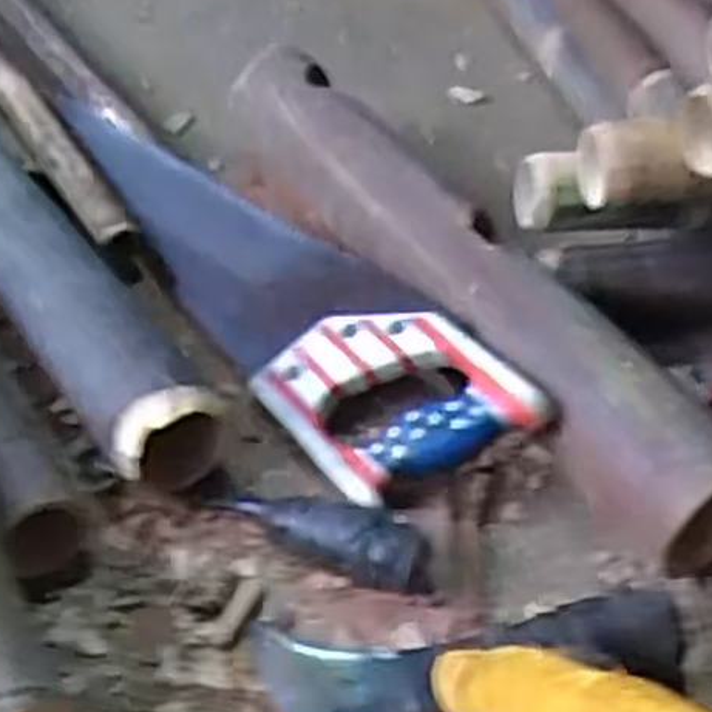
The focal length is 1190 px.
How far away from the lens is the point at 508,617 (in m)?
0.618

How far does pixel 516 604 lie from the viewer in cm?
62.4

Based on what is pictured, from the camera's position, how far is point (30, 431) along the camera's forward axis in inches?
25.73

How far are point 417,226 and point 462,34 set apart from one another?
0.441m

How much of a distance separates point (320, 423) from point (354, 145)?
23.0 centimetres

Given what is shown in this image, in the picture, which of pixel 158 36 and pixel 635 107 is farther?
pixel 158 36

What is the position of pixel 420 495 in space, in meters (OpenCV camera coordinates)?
(0.036, 0.077, 0.663)

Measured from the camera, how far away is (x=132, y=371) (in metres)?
0.637

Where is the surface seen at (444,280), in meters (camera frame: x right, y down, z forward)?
(0.053, -0.046, 0.721)

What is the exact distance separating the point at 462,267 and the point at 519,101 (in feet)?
1.128

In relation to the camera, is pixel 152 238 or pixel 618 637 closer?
pixel 618 637

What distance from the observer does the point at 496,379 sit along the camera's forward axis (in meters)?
0.650

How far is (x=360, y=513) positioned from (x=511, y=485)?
120 mm

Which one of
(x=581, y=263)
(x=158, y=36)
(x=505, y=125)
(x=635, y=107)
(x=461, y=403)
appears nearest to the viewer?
(x=461, y=403)

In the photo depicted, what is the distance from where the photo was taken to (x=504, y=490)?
26.75 inches

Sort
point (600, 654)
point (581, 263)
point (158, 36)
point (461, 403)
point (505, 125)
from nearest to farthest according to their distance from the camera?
point (600, 654), point (461, 403), point (581, 263), point (505, 125), point (158, 36)

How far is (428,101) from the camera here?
3.336 ft

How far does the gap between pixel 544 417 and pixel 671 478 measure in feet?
0.253

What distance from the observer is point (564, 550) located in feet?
2.161

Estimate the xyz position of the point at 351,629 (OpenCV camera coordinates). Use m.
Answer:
(-0.003, 0.136, 0.597)

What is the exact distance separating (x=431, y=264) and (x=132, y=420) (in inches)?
8.62

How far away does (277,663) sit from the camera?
1.909 ft
